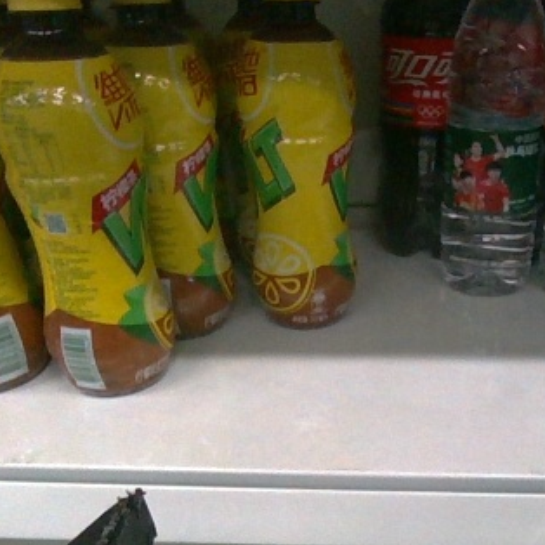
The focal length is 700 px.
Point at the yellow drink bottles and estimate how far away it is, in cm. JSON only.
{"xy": [87, 179], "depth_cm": 31.4}
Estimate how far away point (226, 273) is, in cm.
43.2
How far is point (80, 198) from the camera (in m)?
0.318
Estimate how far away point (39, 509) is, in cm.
32.5
